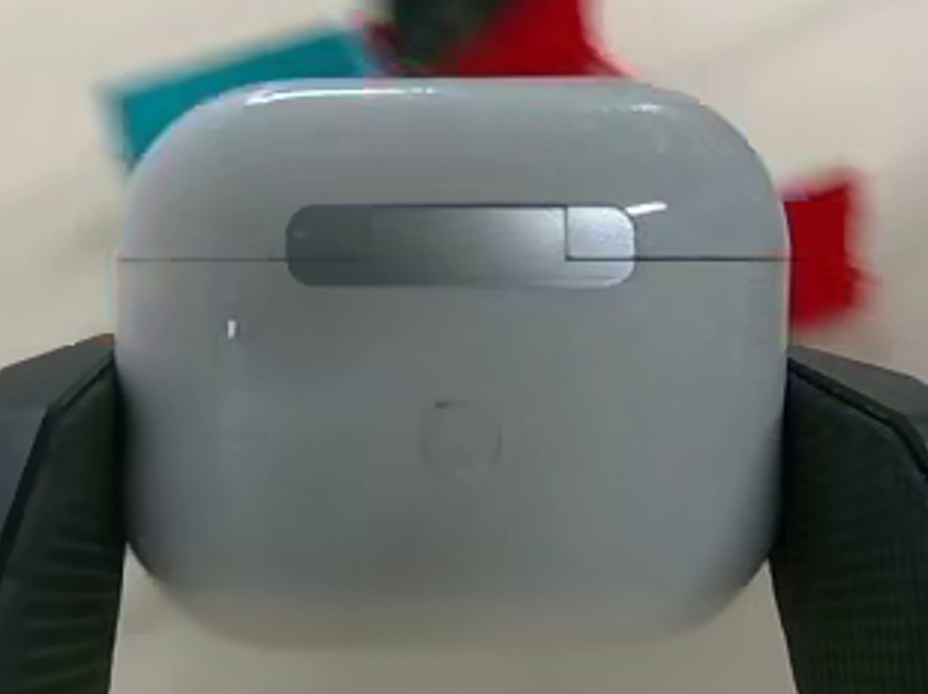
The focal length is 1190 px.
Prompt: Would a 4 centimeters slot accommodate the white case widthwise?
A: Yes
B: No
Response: B: No

